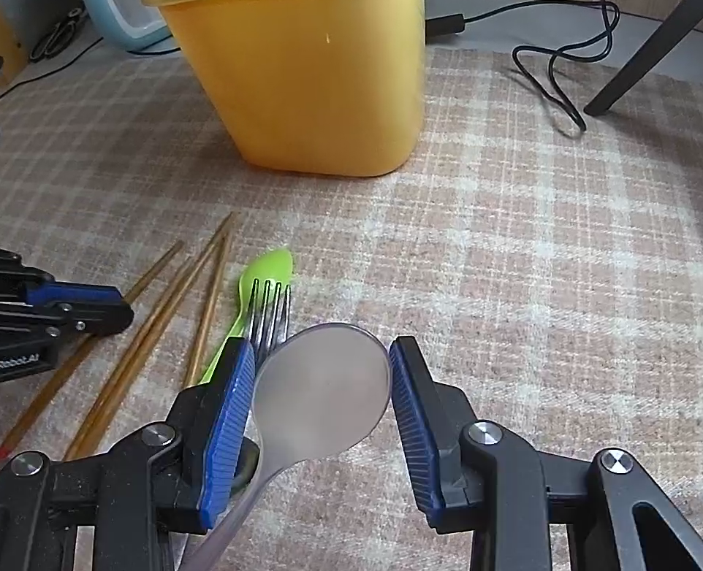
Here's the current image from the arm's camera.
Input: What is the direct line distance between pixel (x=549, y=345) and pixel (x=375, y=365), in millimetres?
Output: 107mm
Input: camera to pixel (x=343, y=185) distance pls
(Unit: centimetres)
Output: 26.1cm
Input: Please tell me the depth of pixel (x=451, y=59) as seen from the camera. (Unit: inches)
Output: 12.3in
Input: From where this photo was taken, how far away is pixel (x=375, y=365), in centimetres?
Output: 13.0cm
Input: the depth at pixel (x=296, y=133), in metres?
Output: 0.237m
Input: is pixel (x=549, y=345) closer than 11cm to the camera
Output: no
